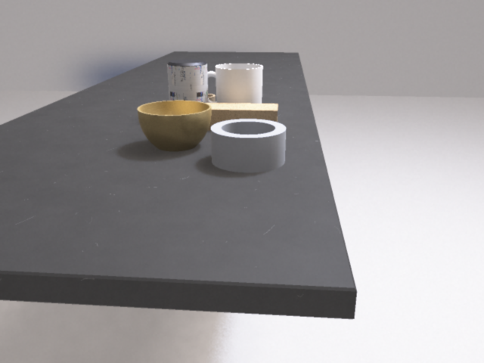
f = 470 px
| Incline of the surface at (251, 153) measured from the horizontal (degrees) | 90 |
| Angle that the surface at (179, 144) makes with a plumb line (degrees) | 35 |
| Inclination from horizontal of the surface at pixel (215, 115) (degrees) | 90 |
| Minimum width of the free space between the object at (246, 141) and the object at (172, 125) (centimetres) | 3 |
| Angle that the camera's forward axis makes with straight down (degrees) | 69 |
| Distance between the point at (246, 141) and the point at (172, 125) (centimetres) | 13 |
